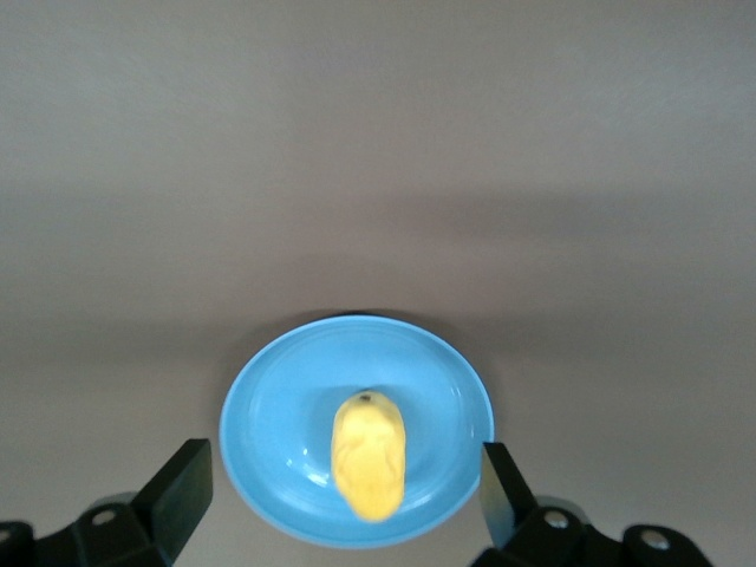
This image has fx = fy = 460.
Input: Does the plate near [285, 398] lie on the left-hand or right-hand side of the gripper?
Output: Left
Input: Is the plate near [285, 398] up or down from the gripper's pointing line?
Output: Down
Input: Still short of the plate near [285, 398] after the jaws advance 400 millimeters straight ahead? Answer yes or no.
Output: No
